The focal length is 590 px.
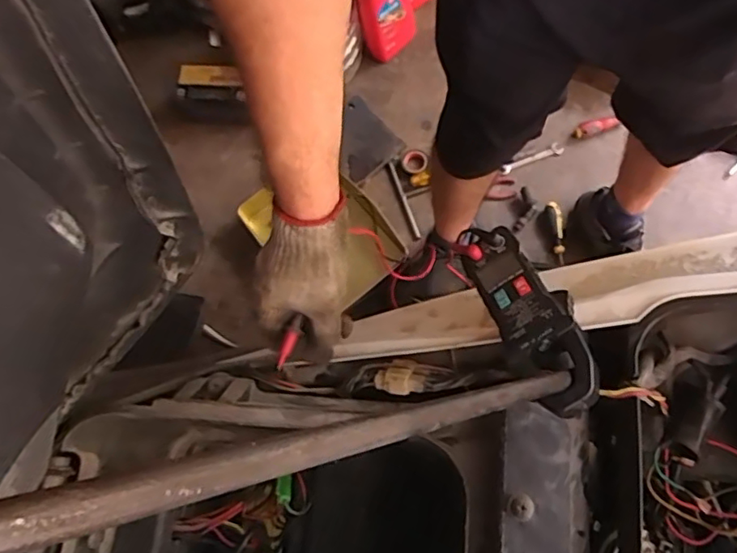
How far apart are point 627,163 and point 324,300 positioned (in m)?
0.745

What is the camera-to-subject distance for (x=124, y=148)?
283 mm

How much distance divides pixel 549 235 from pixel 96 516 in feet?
3.746

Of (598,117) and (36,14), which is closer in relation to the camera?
(36,14)

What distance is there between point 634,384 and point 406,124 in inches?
40.40

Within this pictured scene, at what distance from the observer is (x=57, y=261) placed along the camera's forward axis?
0.249 metres

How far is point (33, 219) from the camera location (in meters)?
0.237

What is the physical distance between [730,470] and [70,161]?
0.526 m

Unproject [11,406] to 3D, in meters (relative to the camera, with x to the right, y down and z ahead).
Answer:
(-0.120, 0.046, 0.227)

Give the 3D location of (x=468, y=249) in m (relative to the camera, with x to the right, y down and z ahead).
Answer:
(0.086, -0.021, 0.472)

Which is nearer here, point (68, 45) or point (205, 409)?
point (68, 45)

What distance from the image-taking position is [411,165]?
129.6 centimetres

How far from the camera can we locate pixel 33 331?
238 millimetres

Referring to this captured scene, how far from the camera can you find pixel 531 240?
1.196 meters

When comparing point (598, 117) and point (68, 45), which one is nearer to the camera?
point (68, 45)

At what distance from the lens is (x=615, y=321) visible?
1.307 ft

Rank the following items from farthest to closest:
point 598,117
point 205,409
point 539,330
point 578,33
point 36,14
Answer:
1. point 598,117
2. point 578,33
3. point 205,409
4. point 539,330
5. point 36,14

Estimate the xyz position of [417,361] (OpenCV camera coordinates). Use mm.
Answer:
(45, 72, 489)

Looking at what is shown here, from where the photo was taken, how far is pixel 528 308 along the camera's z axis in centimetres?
41.0

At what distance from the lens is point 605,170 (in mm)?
1228

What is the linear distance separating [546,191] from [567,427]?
0.911 metres

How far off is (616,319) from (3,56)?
362 millimetres

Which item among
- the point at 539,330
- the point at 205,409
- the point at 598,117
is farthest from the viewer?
the point at 598,117
